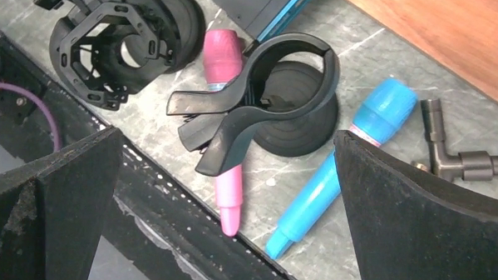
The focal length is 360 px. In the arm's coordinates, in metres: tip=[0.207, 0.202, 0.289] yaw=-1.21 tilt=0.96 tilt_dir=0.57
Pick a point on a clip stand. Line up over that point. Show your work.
Clip stand: at (259, 97)
Spot straight below the gripper: (253, 131)
Error right in the picture: about -0.001 m
Error up in the picture: about 0.020 m
Picture right, in the arm's axes = (cos(yaw), sin(yaw)) = (cos(-1.21), sin(-1.21)) = (0.353, -0.936)
Picture up, in the arm's axes = (-sin(yaw), cos(yaw)) = (0.936, 0.353)
Move = error right * picture right + error up * picture up = -0.001 * (0.353, -0.936) + 0.020 * (0.936, 0.353) = (0.018, 0.008) m
Goal = tip + move = (0.207, 0.202) + (0.018, 0.008) = (0.225, 0.210) m
Distance to move = sqrt(0.018^2 + 0.008^2) = 0.01970 m
Lined up before the move (within 0.02 m)? 0.01970 < 0.02, so yes
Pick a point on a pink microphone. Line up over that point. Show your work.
Pink microphone: at (223, 59)
Spot straight below the gripper: (253, 131)
Error right in the picture: about -0.083 m
Error up in the picture: about 0.070 m
Picture right, in the arm's axes = (cos(yaw), sin(yaw)) = (cos(-1.21), sin(-1.21)) = (0.353, -0.936)
Picture up, in the arm's axes = (-sin(yaw), cos(yaw)) = (0.936, 0.353)
Move = error right * picture right + error up * picture up = -0.083 * (0.353, -0.936) + 0.070 * (0.936, 0.353) = (0.036, 0.102) m
Goal = tip + move = (0.207, 0.202) + (0.036, 0.102) = (0.243, 0.304) m
Distance to move = sqrt(0.036^2 + 0.102^2) = 0.108 m
Lined up before the move (within 0.02 m)? 0.108 >= 0.02, so no
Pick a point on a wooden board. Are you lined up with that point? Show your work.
Wooden board: at (480, 18)
Spot straight below the gripper: (253, 131)
Error right in the picture: about 0.180 m
Error up in the picture: about 0.106 m
Picture right, in the arm's axes = (cos(yaw), sin(yaw)) = (cos(-1.21), sin(-1.21)) = (0.353, -0.936)
Picture up, in the arm's axes = (-sin(yaw), cos(yaw)) = (0.936, 0.353)
Move = error right * picture right + error up * picture up = 0.180 * (0.353, -0.936) + 0.106 * (0.936, 0.353) = (0.163, -0.131) m
Goal = tip + move = (0.207, 0.202) + (0.163, -0.131) = (0.370, 0.071) m
Distance to move = sqrt(0.163^2 + (-0.131)^2) = 0.209 m
Lined up (within 0.02 m)? 0.209 >= 0.02, so no
